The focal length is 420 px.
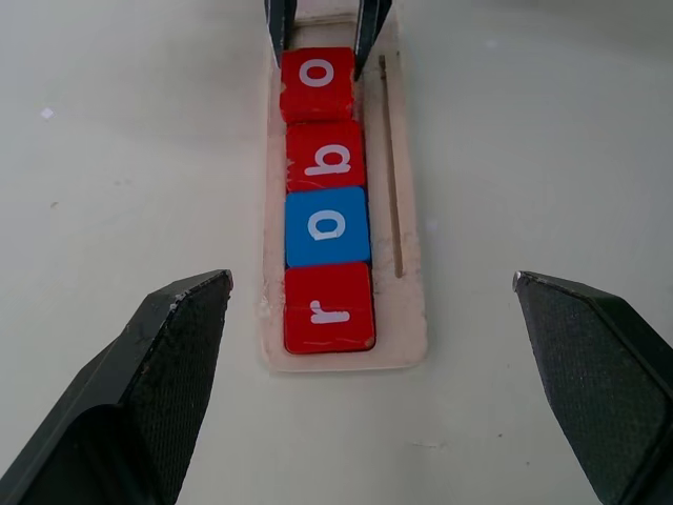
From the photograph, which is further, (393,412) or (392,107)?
(392,107)

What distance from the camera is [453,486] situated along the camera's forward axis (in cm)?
13.4

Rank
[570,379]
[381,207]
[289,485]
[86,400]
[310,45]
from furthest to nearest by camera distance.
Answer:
[310,45] → [381,207] → [289,485] → [570,379] → [86,400]

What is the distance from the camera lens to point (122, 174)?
0.182 meters

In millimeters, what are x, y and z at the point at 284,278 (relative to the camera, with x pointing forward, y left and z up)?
(153, 19, -9)

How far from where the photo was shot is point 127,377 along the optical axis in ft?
0.198

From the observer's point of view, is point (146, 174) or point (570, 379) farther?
point (146, 174)

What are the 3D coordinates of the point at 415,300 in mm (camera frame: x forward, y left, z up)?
(150, -29, -17)

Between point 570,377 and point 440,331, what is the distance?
0.073 meters

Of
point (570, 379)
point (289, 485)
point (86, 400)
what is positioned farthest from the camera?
point (289, 485)

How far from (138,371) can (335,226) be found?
0.337ft

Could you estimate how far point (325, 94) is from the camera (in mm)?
166

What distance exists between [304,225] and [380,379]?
0.062m

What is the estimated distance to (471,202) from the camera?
16.5 centimetres

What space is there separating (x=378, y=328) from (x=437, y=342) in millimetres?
22

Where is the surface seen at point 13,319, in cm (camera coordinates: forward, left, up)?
(16.4, 12.9, -2.6)

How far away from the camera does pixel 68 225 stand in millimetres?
176

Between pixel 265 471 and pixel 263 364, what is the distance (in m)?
0.035

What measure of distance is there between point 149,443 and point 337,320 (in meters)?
0.086

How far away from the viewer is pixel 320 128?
0.554 ft

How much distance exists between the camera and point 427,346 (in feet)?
0.481

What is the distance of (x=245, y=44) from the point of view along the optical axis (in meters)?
0.200

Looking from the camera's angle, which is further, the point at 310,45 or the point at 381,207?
the point at 310,45
